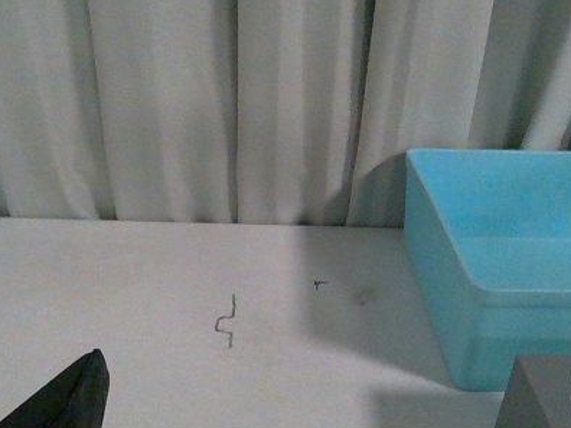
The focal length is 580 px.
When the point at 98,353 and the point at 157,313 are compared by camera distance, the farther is the point at 157,313.
